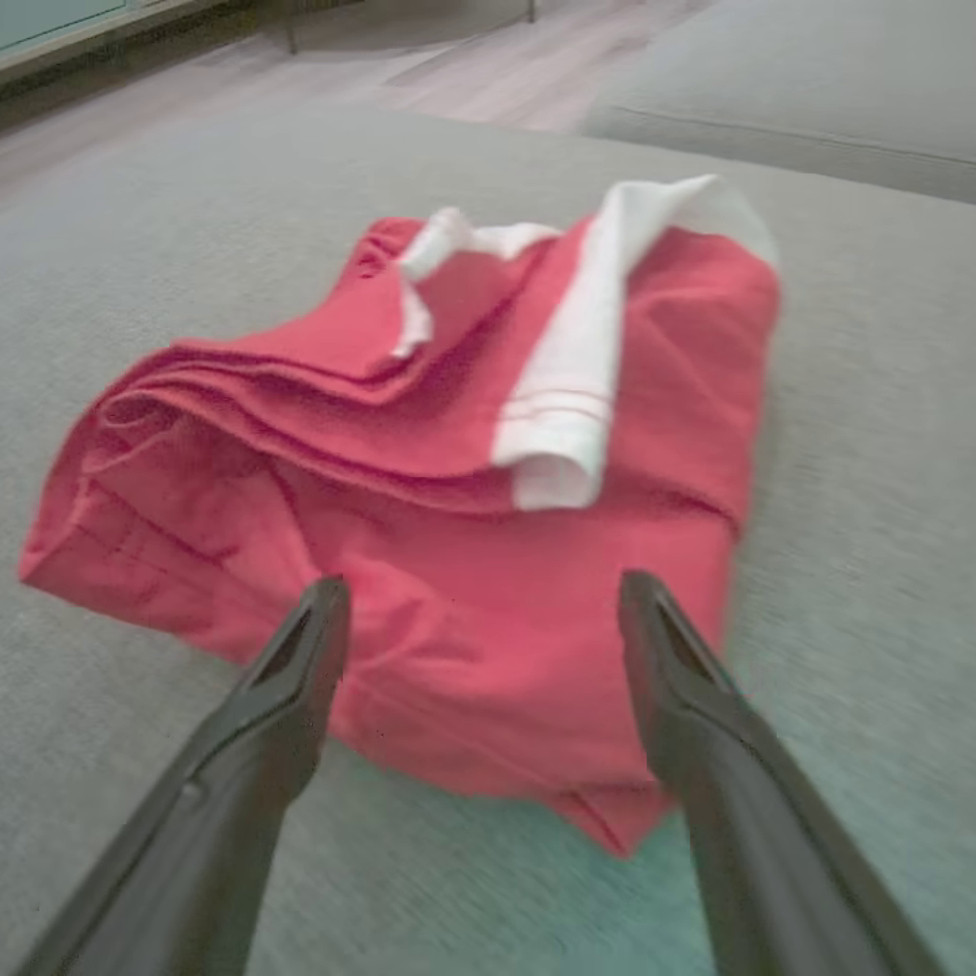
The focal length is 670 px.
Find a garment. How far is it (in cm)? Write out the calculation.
Location: (464, 442)
Edges: (206, 341), (735, 542)
Size in pixels = √((735 − 206)² + (542 − 341)²) = 566 px
True size ≈ 12.2 cm
Distance = focal length × true size / size in pixels = 670 × 12.2 / 566 = 14.4 cm
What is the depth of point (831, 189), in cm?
30.5
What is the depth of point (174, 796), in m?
0.069
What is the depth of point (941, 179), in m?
0.425
